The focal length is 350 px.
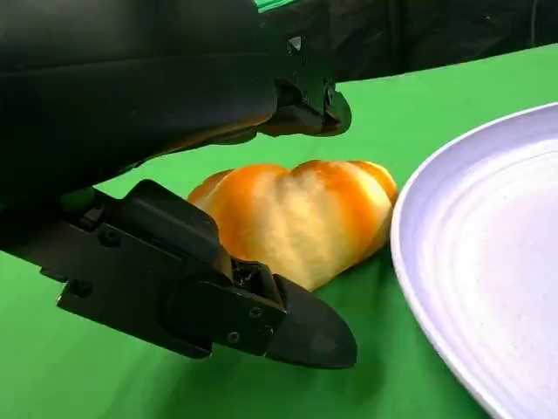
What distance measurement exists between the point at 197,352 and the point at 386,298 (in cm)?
7.7

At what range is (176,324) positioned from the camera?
0.263 ft

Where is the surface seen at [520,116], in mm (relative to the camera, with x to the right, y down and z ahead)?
(117, -47, 167)

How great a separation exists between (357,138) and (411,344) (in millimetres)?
189

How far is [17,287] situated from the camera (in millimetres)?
224

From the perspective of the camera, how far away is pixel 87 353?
0.501 feet

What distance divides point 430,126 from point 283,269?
18.6cm

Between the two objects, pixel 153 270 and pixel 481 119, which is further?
pixel 481 119

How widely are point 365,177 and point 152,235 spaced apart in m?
0.088

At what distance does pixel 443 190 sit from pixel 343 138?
0.136 meters

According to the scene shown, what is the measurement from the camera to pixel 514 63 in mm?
317

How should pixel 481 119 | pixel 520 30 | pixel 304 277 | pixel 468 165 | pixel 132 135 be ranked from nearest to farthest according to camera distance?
pixel 132 135 < pixel 304 277 < pixel 468 165 < pixel 481 119 < pixel 520 30

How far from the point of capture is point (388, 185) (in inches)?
5.76

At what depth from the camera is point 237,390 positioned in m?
0.116

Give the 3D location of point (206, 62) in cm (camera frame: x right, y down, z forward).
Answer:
(-1.6, -3.1, 7.1)

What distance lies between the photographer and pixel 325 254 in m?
0.129

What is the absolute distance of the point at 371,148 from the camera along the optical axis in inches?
9.75

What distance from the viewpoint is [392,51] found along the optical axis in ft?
2.151

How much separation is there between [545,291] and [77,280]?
138mm

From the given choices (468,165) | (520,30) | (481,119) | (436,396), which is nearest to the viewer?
(436,396)

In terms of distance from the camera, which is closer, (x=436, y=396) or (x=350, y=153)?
(x=436, y=396)

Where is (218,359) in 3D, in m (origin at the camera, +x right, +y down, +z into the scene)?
(-0.025, 0.056, 0.130)

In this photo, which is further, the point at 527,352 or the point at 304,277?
the point at 304,277
